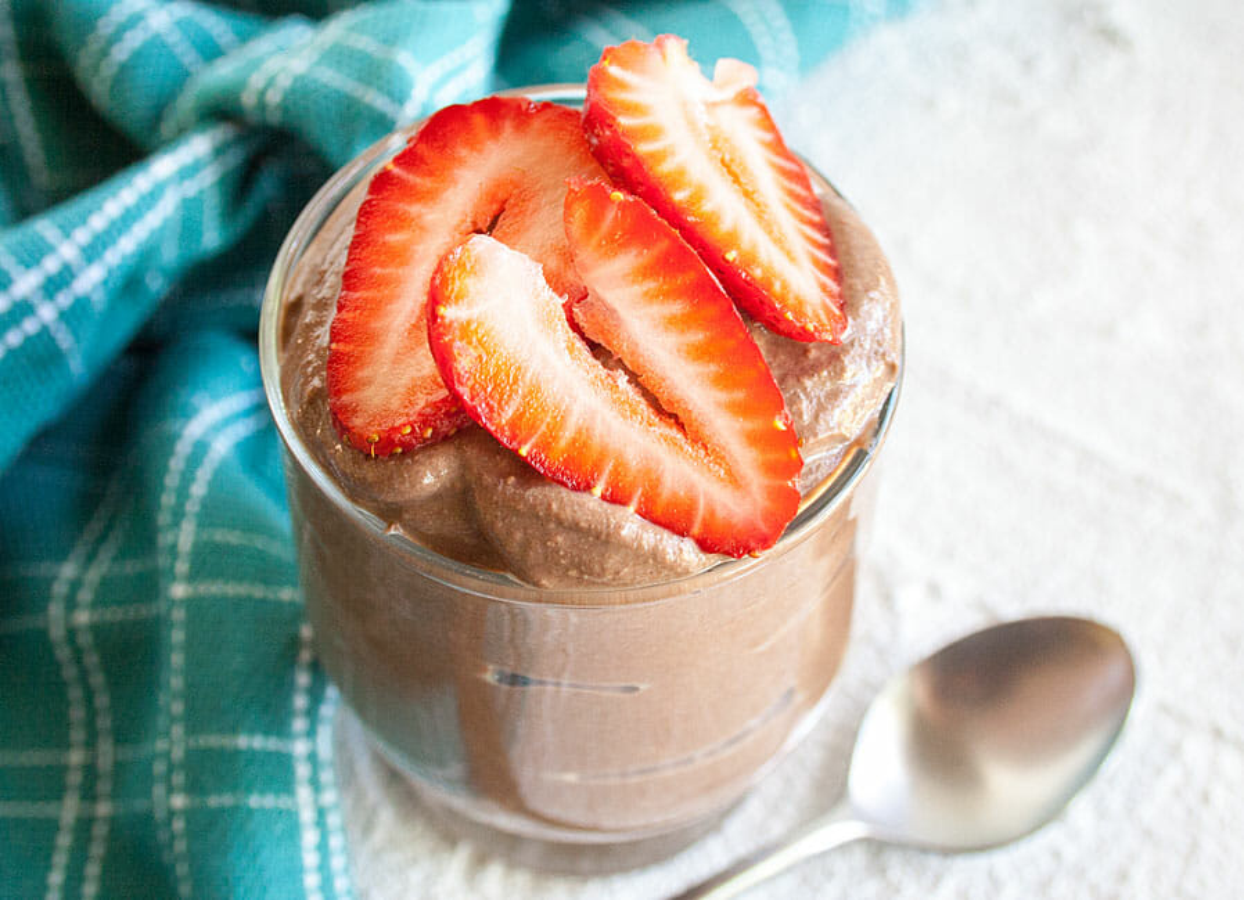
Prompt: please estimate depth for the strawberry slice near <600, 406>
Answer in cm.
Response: 22.8 cm.

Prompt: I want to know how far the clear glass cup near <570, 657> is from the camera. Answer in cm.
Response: 23.5 cm.

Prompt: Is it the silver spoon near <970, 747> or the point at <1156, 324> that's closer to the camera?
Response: The silver spoon near <970, 747>.

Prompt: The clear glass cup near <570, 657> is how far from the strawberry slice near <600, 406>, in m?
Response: 0.030 m.

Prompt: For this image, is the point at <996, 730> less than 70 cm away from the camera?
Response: Yes.

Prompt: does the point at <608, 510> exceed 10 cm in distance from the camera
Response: Yes.

